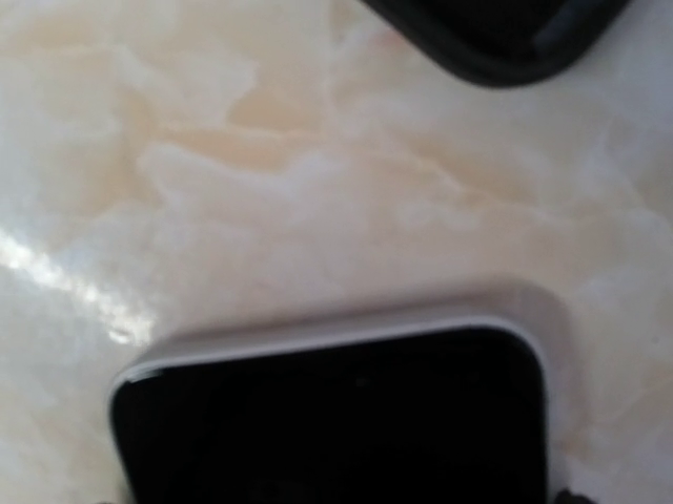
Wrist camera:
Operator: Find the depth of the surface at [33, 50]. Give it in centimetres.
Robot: Approx. 8.1 centimeters
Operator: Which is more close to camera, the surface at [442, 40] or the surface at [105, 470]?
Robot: The surface at [442, 40]
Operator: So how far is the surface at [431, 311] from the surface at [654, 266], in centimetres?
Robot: Approx. 4.0 centimeters
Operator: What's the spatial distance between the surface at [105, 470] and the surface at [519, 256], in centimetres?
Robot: Approx. 8.5 centimeters
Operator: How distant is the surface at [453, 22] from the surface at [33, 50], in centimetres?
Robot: Approx. 6.9 centimeters
